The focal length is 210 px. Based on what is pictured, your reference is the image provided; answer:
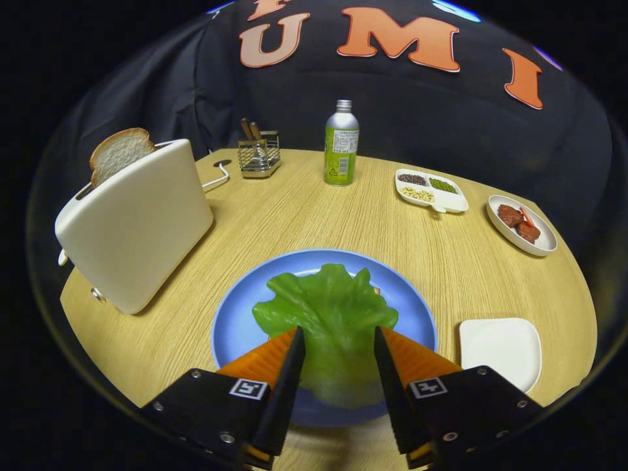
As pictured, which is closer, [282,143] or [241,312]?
[241,312]

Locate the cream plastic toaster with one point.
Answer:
(135, 225)

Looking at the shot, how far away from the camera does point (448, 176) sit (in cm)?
50.0

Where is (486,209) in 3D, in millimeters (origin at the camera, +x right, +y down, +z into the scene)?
(398, -78, 379)

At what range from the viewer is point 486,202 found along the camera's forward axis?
0.403 m

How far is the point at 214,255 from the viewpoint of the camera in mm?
267

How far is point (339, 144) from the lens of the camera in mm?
355

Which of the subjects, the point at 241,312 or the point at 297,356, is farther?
the point at 241,312

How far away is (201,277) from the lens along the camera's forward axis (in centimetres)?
23.6

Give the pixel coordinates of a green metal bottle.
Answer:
[341, 146]

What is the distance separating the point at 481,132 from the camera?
416 millimetres

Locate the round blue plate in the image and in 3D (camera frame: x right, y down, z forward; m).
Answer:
(230, 327), at (-0.078, 0.093, 0.167)

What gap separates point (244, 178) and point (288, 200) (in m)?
0.158

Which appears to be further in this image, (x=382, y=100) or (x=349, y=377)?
(x=382, y=100)

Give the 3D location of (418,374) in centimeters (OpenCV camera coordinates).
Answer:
(4.7, 7.5, 7.1)

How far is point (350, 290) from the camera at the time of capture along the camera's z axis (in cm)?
19.3

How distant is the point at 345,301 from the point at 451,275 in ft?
0.525

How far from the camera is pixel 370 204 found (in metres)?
0.370

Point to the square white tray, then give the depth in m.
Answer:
(502, 350), 0.129 m

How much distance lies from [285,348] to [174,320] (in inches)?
6.26

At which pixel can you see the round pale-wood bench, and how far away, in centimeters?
[281,216], 33.9 centimeters

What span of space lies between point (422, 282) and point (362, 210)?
0.177 metres

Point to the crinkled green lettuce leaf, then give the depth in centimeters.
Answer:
[327,313], 17.1 centimeters
